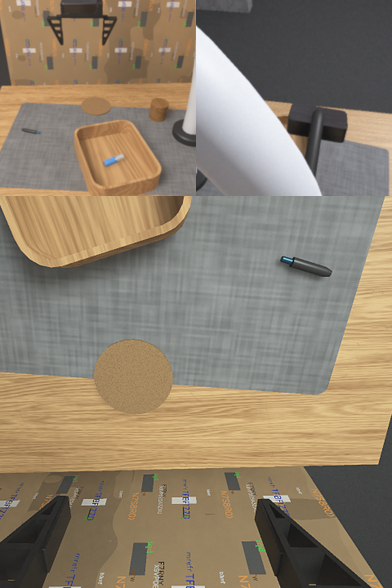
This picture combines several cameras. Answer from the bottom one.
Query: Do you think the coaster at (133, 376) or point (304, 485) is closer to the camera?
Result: The coaster at (133, 376) is nearer the lens.
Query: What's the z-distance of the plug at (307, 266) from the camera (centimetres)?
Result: The plug at (307, 266) sits about 29.3 cm away.
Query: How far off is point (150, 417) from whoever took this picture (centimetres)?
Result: It's 35.2 cm away.
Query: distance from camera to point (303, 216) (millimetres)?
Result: About 285 mm from the camera.
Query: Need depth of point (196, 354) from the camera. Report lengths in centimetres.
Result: Close to 32.7 cm.
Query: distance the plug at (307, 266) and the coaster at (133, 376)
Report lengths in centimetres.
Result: About 20.5 cm.
